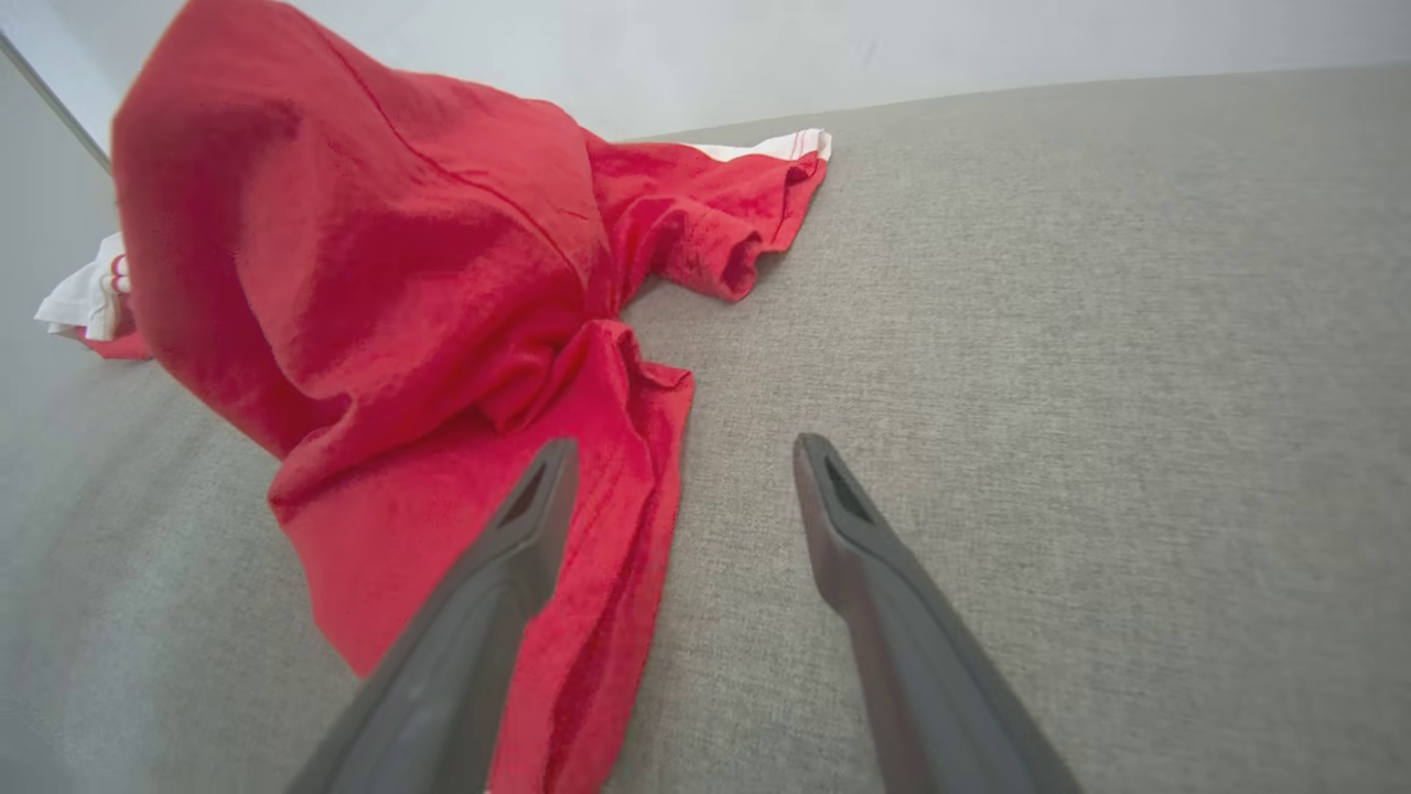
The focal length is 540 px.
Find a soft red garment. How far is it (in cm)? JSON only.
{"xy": [399, 240], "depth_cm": 14.7}
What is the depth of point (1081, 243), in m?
0.186
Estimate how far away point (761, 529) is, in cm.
14.7
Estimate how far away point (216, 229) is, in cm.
13.7
